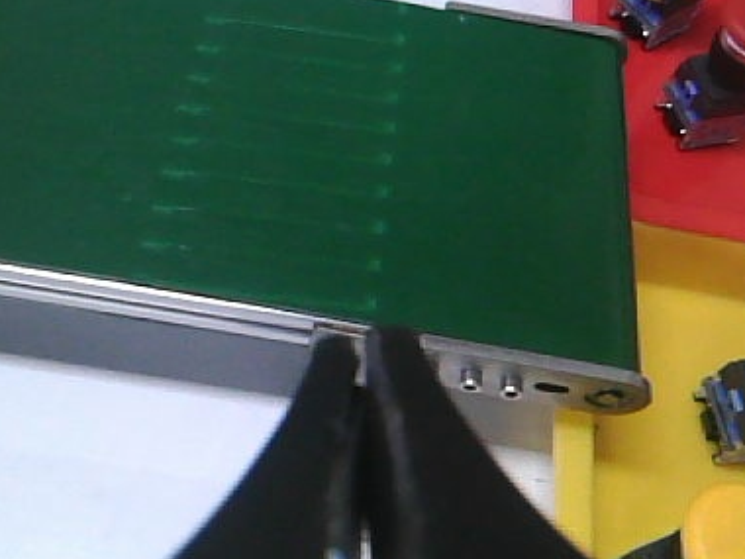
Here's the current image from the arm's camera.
left or right of the jaws: the yellow button at pixel x=744, y=548
Answer:
Right.
distance camera the yellow button at pixel x=744, y=548
Answer:
28.2 centimetres.
